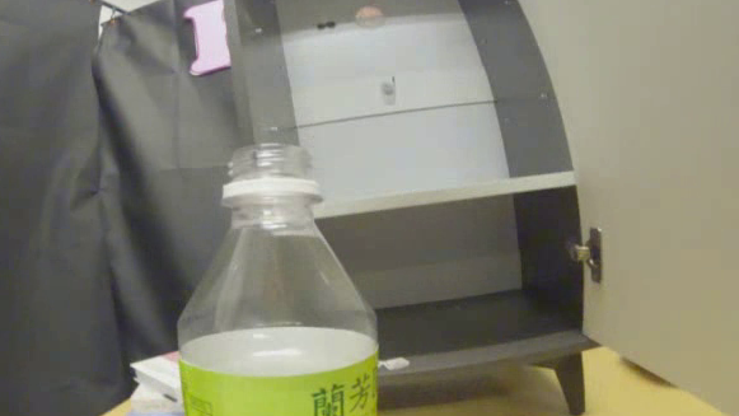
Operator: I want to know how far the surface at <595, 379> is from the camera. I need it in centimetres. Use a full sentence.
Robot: From where the picture was taken, the surface at <595, 379> is about 18.3 centimetres away.
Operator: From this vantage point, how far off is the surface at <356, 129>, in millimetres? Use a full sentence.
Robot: The distance from the camera to the surface at <356, 129> is 244 millimetres.
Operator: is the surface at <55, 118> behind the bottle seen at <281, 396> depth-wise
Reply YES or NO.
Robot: YES.
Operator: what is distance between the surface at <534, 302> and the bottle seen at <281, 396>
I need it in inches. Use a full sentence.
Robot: A straight line from the surface at <534, 302> to the bottle seen at <281, 396> would be 7.2 inches long.
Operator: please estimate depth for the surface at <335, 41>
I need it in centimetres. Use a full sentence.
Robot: Seen from the camera, the surface at <335, 41> lies at a depth of 24.5 centimetres.
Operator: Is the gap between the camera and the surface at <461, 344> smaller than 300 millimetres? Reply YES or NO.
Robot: YES.
